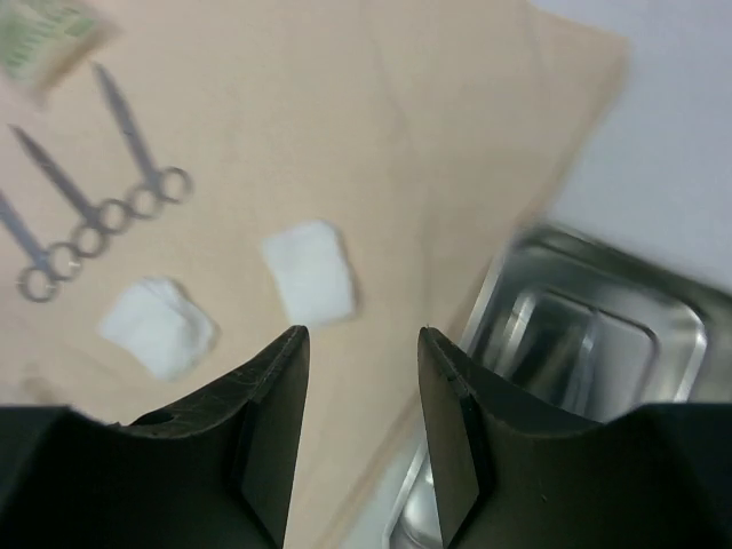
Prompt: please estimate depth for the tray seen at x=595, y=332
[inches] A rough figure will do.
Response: It's 12 inches away.

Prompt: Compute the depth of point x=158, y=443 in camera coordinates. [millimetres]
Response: Its depth is about 45 millimetres.

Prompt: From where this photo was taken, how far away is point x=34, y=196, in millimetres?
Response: Approximately 357 millimetres.

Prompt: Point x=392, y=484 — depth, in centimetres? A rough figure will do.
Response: Maybe 31 centimetres.

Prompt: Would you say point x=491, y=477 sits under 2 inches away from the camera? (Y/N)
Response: N.

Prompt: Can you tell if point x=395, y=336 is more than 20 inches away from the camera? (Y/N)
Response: N.

